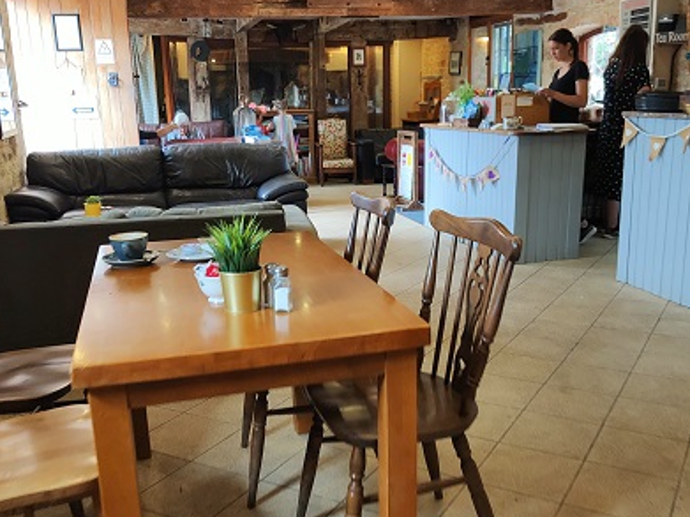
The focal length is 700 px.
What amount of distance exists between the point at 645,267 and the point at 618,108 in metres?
1.80

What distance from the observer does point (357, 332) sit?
1445 mm

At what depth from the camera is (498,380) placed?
3.06 meters

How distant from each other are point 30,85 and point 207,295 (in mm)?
6316

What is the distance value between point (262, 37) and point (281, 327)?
33.7 feet

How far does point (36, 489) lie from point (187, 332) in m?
0.46

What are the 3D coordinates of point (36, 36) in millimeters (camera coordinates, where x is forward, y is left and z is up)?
(7057, 3019, 2170)

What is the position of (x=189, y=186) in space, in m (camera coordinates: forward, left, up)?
(6.13, 1.34, 0.62)

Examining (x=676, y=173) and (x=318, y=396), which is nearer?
(x=318, y=396)

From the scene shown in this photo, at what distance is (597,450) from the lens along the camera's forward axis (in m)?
2.43

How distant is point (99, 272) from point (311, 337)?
0.97 meters

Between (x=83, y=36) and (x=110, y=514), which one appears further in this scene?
(x=83, y=36)

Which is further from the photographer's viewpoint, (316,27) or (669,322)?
(316,27)

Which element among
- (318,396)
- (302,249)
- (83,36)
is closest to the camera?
(318,396)

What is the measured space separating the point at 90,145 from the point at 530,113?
449 cm

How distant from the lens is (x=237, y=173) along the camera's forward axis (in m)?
6.20

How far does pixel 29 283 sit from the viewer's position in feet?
10.7

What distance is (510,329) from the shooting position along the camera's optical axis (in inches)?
147

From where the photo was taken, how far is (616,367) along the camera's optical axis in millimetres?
3177

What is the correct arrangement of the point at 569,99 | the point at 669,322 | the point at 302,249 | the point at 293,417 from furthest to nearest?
the point at 569,99, the point at 669,322, the point at 293,417, the point at 302,249

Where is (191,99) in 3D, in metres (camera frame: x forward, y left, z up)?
(11.08, 2.38, 2.46)

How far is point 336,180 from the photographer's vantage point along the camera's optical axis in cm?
1059

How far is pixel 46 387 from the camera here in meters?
2.05
